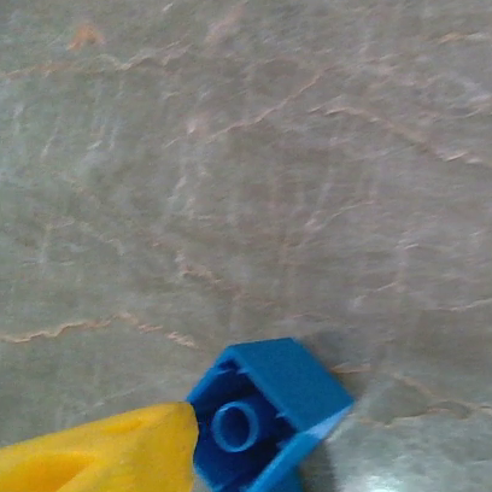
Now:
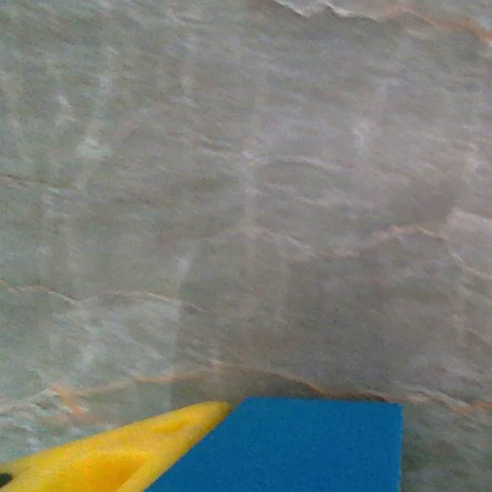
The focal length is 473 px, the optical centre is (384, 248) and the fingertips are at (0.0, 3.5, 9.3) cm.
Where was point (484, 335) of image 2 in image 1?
out of view
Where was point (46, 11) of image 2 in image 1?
[299, 145]
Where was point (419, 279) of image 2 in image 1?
out of view
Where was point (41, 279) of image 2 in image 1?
[272, 298]
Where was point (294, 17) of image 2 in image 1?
[443, 161]
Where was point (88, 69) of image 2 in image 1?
[317, 179]
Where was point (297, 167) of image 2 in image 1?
[433, 252]
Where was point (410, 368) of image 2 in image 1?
[489, 390]
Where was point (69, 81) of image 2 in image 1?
[305, 185]
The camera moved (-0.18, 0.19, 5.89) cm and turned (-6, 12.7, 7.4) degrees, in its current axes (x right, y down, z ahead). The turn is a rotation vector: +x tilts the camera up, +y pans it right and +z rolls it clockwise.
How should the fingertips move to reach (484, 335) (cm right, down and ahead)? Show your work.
Match in image 1: out of view, so can't triangulate
Depth by eye ≈ 9.6 cm
Right of the camera = (x - centre x) · depth / focal length = (484 - 384) · 9.6 / 473 = 2.0 cm
Down from the camera = (y - centre y) · depth / focal length = (335 - 248) · 9.6 / 473 = 1.8 cm
From the fingertips = (right, down, depth) - fingertips = (2.0, 1.8, 9.6) - (0.0, 3.5, 9.3) = (2.0, -1.7, 0.3) cm
Would closing now pinch that exact spot? maybe
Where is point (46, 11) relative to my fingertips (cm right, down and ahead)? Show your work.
Match in image 1: (299, 145)
Lens distortion: small
Corrected for the turn = (299, 145) rotated by (6, -12.7, -7.4) degrees = (162, 102)
Shift in x = 162 - 46 = 116 px
Pixels from centre = 162 - 384 = -222 px
Depth = (focal length · move right - pixels from centre · move ahead) / shift = (473 · (-0.18) - (-222) · 5.89) / 116 = (-85.14 - (-1307.58)) / 116 = 1222.44 / 116 = 10.5 cm
Right of the camera = (x - centre x) · depth / focal length = (46 - 384) · 10.5 / 473 = -7.5 cm
Down from the camera = (y - centre y) · depth / focal length = (11 - 248) · 10.5 / 473 = -5.3 cm
From the fingertips = (right, down, depth) - fingertips = (-7.5, -5.3, 10.5) - (0.0, 3.5, 9.3) = (-7.5, -8.8, 1.2) cm
Would closing now pinch that exact spot? no
